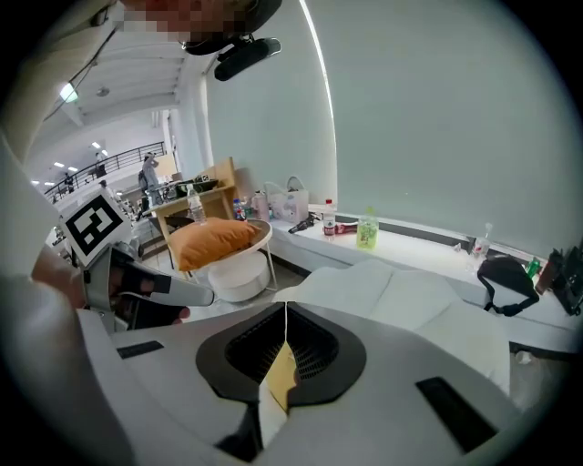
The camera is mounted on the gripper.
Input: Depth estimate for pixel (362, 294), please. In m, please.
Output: approximately 0.489 meters
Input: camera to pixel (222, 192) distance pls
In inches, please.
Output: approximately 46.8 inches
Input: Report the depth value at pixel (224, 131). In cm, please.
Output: approximately 132.8 centimeters
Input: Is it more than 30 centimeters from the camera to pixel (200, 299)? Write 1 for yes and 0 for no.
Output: 0
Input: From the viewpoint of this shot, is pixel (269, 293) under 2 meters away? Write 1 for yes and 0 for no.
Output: 1
